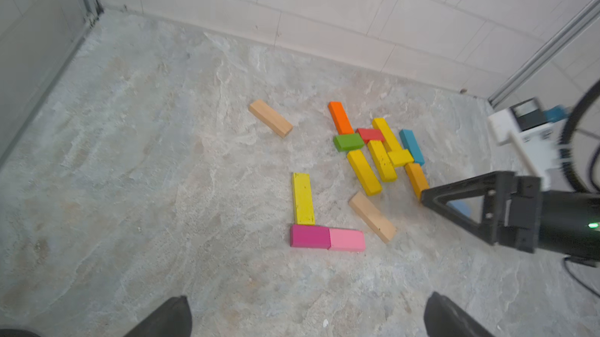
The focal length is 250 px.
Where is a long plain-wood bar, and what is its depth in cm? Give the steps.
Location: (372, 216)
Edges: (353, 196), (392, 237)
Apparent size = √((392 − 353)² + (237 − 196)²) = 57 px
Real size ≈ 8.9 cm
Distance from the camera = focal length × real size / apparent size = 250 × 8.9 / 57 = 39.0 cm
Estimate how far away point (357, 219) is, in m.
0.424
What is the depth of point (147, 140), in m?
0.385
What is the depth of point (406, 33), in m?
0.660
